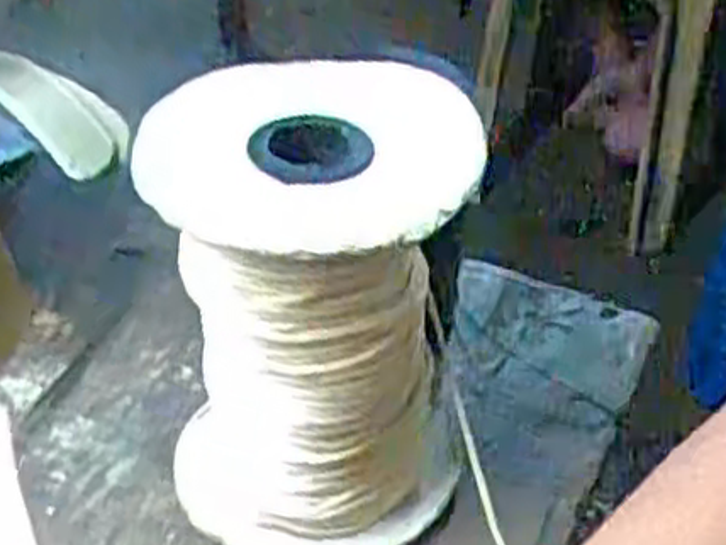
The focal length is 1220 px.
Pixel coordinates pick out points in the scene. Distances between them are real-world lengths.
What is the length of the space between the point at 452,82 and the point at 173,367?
17.7cm

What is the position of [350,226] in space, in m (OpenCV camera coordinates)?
(-0.005, -0.017, 0.447)

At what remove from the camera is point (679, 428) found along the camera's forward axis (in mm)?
474

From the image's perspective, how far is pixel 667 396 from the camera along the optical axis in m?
0.468

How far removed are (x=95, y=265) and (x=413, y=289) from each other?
18.7cm

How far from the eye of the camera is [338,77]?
39.8 centimetres

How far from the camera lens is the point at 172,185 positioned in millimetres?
404

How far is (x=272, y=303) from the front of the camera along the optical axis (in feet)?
1.165

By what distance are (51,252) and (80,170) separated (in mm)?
80

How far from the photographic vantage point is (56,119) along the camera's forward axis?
45.7 centimetres

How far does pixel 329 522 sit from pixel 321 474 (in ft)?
0.076

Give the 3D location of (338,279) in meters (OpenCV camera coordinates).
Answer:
(-0.007, 0.002, 0.353)

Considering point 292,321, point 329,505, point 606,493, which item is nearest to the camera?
point 292,321

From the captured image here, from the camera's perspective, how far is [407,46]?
0.377m

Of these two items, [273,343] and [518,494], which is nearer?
[273,343]

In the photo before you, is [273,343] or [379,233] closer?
[273,343]

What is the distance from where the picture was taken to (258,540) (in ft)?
1.354

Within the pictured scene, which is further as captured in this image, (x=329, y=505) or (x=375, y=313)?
(x=329, y=505)

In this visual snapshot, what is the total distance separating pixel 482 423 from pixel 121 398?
0.142m

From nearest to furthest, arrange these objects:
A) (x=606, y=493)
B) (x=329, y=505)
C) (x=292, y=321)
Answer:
(x=292, y=321)
(x=329, y=505)
(x=606, y=493)

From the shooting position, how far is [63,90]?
0.466 meters

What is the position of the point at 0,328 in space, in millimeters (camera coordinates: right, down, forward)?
(-145, 22, 488)

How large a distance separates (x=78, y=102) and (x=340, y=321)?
166mm
